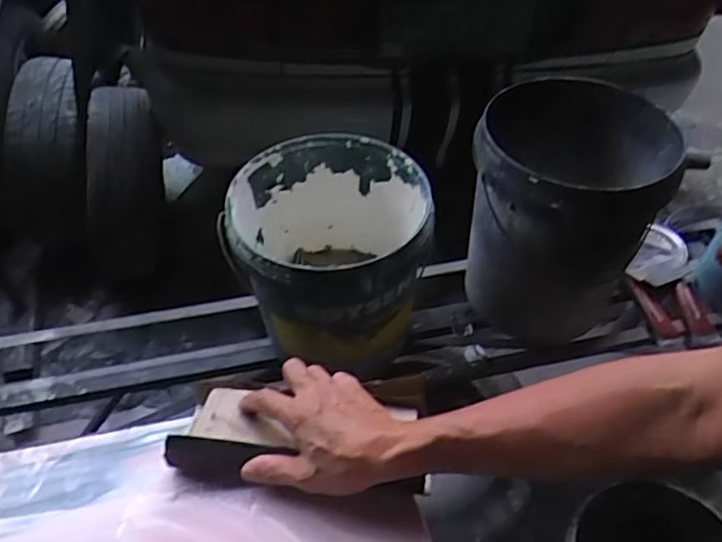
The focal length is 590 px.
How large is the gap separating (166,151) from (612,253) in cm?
128.1

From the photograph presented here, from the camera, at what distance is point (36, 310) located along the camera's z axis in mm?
1693

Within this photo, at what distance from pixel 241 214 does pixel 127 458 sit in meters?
0.458

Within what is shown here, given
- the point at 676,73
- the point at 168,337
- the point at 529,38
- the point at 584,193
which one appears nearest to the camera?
the point at 584,193

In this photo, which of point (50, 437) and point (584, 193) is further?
point (50, 437)

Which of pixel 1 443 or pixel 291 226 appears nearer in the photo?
pixel 291 226

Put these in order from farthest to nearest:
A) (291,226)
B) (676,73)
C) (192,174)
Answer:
(192,174) > (676,73) > (291,226)

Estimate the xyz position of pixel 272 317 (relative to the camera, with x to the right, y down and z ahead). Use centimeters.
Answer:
(-12.6, 6.7, 84.4)

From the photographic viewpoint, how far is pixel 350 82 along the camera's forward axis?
1.290m

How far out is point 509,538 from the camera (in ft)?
3.716

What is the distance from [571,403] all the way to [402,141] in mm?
991

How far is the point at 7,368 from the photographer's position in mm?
1548

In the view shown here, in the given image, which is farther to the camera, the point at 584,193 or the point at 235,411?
the point at 584,193

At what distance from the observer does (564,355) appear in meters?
1.044

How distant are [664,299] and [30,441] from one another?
1.489 metres

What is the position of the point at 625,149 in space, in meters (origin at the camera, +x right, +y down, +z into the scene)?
(0.406, -0.187, 0.906)

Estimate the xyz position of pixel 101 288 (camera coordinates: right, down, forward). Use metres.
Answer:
(-0.765, 0.050, 1.736)

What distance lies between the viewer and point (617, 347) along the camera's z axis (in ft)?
3.436

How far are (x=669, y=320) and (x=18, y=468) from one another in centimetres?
100.9

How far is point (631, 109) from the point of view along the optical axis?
894 mm

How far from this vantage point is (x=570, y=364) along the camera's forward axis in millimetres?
1046

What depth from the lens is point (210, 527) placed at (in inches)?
19.34

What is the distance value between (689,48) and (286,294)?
46.90 inches
